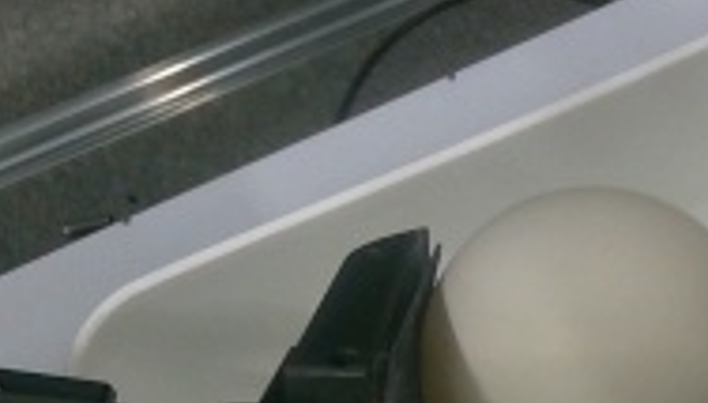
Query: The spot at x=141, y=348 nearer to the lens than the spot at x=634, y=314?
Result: No
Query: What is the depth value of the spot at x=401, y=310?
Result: Approx. 0.087m
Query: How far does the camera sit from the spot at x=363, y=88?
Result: Approx. 1.193m
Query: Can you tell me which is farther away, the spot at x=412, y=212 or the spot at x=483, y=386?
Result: The spot at x=412, y=212
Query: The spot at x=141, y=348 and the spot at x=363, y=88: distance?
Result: Approx. 1.020m
